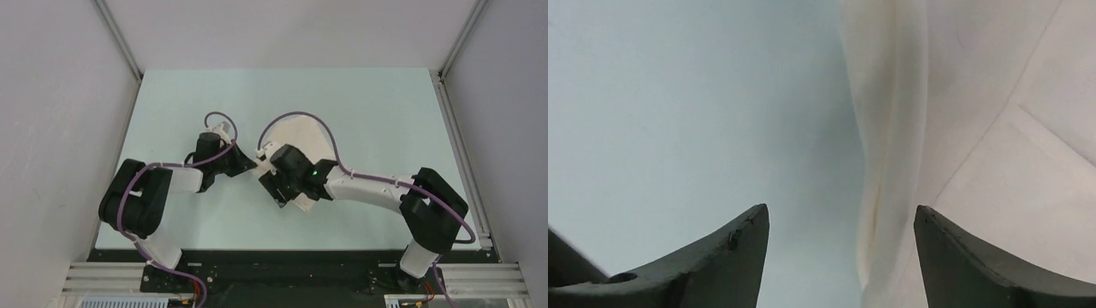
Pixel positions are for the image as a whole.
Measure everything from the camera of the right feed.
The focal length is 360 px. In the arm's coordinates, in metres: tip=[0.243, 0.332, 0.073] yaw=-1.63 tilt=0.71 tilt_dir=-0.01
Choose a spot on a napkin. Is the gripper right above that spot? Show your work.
Napkin: pixel (887, 225)
Going straight down, the gripper lands at: (846, 185)
Gap right in the image ≈ 0.023 m
Gap up in the image ≈ -0.020 m
Image right, in the arm's axes = (cos(yaw), sin(yaw)) = (cos(-1.63), sin(-1.63)) = (-0.059, -0.998)
Image up, in the arm's axes = (-sin(yaw), cos(yaw)) = (0.998, -0.059)
Move = gap right * image right + gap up * image up = 0.023 * (-0.059, -0.998) + (-0.020) * (0.998, -0.059) = (-0.021, -0.022) m
Target = tip + move = (0.243, 0.332) + (-0.021, -0.022) = (0.222, 0.310) m
Length of the move = sqrt((-0.021)^2 + (-0.022)^2) = 0.030 m
Lined up (within 0.02 m)? 0.030 >= 0.02, so no
